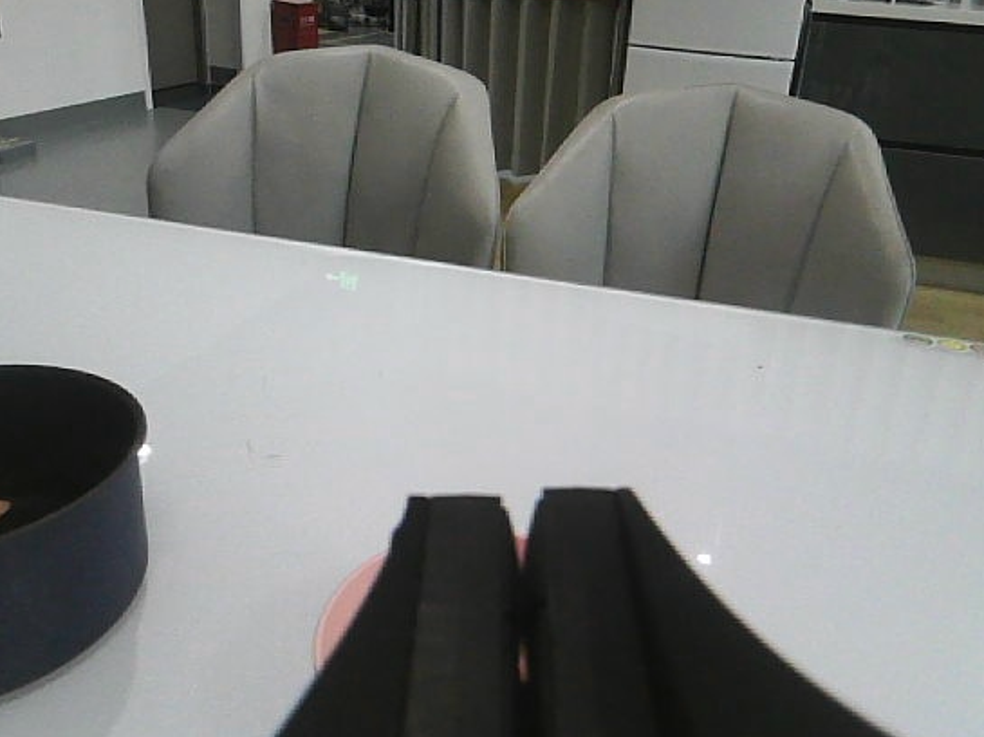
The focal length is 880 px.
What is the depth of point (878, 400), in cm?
71.1
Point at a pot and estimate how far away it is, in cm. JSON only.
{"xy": [20, 591], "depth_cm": 36.9}
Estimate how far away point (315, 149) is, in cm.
125.1
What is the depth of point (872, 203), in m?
1.028
